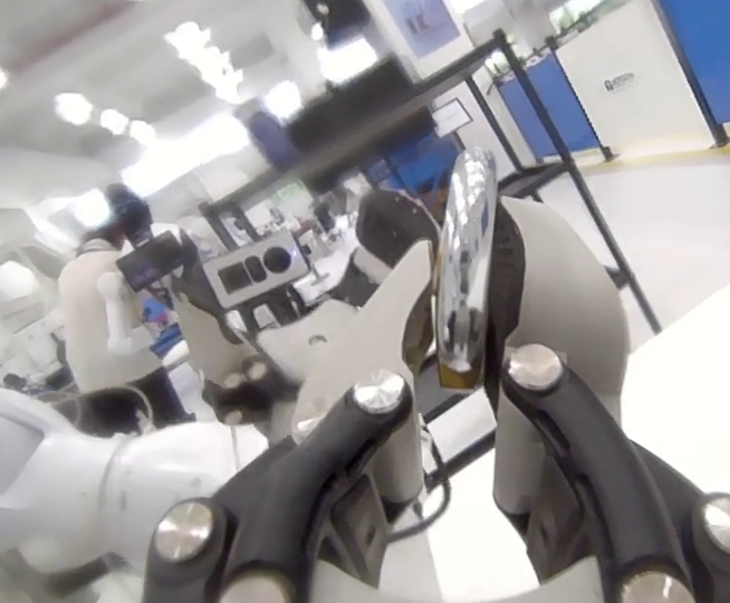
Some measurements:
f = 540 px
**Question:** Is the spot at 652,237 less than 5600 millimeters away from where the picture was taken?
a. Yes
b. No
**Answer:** a

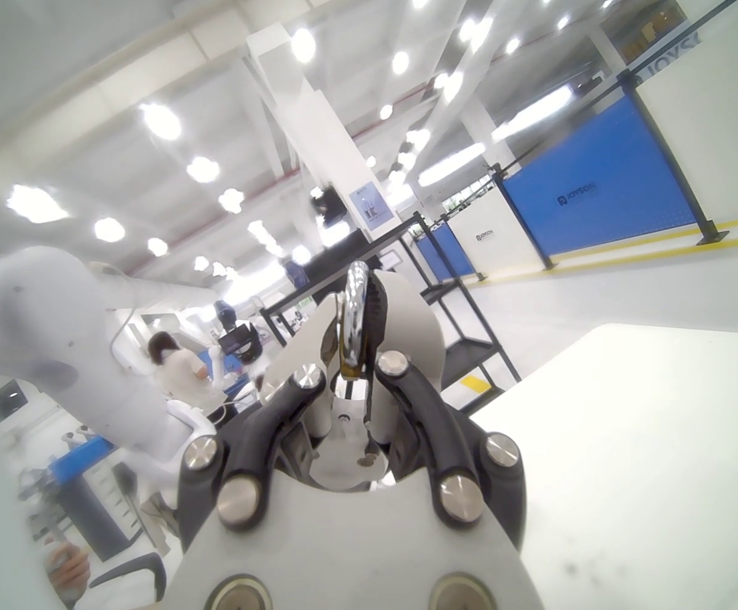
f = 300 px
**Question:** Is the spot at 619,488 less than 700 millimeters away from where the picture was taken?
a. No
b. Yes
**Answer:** b

